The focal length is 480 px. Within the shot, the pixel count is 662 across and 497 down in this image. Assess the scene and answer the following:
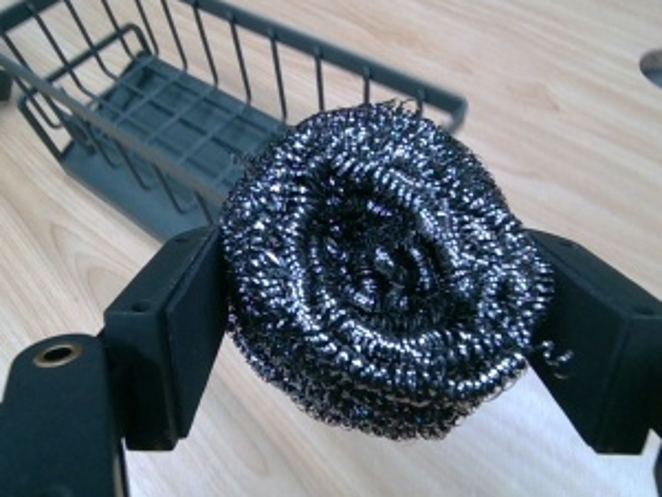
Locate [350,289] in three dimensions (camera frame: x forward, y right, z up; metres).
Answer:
(0.083, 0.003, -0.007)

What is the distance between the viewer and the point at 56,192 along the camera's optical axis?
0.307m

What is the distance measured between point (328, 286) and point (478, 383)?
0.093ft

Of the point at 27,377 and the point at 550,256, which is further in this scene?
the point at 550,256

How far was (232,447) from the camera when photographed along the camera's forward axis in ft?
0.718

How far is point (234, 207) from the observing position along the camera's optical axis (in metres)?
0.088

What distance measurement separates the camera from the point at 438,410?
0.078m

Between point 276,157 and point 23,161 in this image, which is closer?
point 276,157

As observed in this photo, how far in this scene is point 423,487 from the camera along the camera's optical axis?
0.206 metres

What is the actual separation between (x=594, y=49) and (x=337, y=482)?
344 millimetres

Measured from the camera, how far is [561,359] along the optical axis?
0.267 ft

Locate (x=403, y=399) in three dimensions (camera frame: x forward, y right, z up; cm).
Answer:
(7.5, 1.1, -2.4)

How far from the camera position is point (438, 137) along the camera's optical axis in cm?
8.8

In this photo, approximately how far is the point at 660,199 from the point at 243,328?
0.937ft

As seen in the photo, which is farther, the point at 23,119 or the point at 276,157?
the point at 23,119

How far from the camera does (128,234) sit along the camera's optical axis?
11.25 inches

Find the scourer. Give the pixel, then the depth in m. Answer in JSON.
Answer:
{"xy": [385, 269], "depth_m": 0.084}

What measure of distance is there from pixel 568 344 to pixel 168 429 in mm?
66

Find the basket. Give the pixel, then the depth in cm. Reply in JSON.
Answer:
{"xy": [150, 124], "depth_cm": 30.5}
